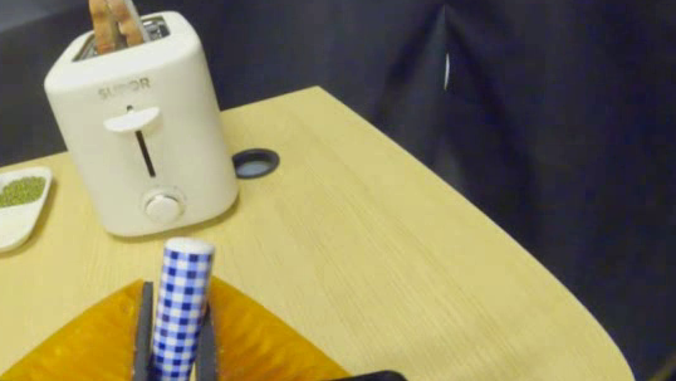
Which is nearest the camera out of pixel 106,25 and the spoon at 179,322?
I'd say the spoon at 179,322.
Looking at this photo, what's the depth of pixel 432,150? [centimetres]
Pixel 432,150 sits about 88.5 cm away.
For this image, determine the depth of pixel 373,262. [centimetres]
Its depth is about 29.8 cm.
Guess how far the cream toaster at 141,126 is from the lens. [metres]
The cream toaster at 141,126 sits about 0.240 m away.
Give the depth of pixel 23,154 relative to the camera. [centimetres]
The depth is 49.1 cm.
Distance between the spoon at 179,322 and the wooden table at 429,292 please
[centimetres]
Around 20.5 cm, point to point.
